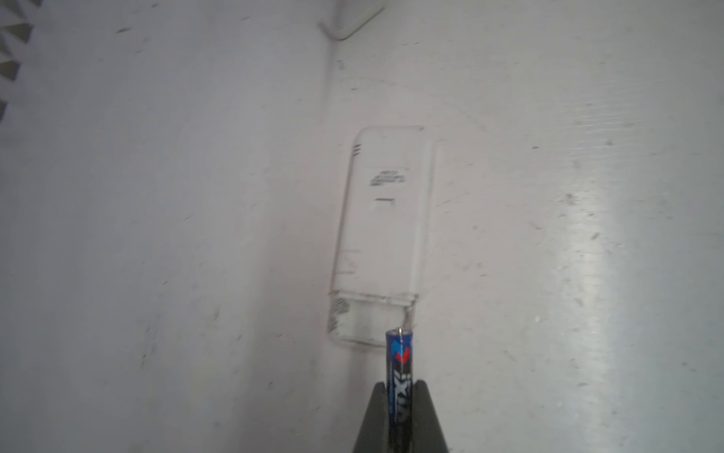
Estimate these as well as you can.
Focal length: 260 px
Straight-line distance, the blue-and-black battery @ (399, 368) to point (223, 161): 22.1 cm.
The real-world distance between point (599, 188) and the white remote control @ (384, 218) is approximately 12.6 cm.
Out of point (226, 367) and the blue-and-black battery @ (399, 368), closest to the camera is the blue-and-black battery @ (399, 368).
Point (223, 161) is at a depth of 23.7 cm.
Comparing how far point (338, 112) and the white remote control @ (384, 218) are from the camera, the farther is point (338, 112).
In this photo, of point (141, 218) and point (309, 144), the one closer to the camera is point (309, 144).
